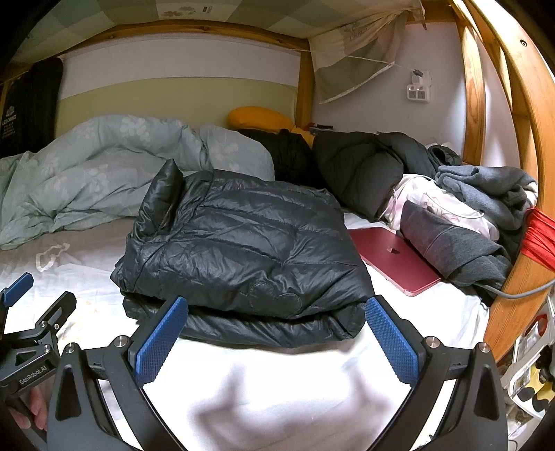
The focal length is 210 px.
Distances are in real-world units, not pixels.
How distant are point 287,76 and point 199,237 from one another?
4.206ft

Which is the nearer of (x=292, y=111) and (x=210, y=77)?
(x=210, y=77)

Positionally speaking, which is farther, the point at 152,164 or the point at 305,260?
the point at 152,164

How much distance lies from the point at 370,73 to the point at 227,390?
1.05 meters

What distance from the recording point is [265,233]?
196mm

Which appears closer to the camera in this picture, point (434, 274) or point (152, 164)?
point (434, 274)

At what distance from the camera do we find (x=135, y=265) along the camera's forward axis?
163 millimetres

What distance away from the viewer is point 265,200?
231 mm

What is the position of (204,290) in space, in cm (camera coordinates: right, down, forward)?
(-6.0, 4.7, 16.4)

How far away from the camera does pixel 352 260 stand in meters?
0.18

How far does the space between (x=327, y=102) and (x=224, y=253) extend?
105.5 cm

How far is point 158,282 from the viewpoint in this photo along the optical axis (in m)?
0.16

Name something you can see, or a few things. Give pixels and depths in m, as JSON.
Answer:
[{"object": "folded jacket", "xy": [243, 243], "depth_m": 0.187}]

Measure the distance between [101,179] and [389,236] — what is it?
2.465 ft

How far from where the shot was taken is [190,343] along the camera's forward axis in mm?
196

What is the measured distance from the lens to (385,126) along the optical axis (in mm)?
732

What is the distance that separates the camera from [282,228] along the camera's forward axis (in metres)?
0.20

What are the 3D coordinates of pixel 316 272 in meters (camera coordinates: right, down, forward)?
(0.033, 0.032, 0.171)
